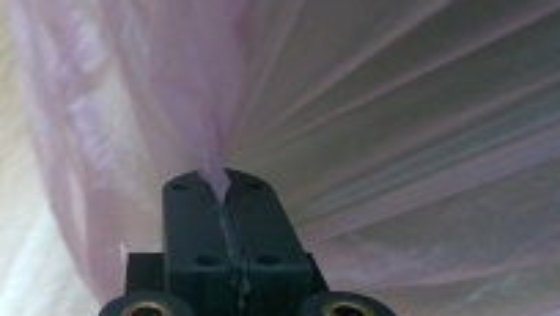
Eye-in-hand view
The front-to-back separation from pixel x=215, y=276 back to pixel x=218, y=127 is 6.7 centimeters.
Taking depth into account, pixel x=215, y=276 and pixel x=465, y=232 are 13.0 centimeters apart.
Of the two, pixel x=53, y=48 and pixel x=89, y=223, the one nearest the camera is pixel x=89, y=223.
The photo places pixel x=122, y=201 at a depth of 18.7 centimeters.
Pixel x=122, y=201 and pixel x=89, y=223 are 1.3 centimeters apart.
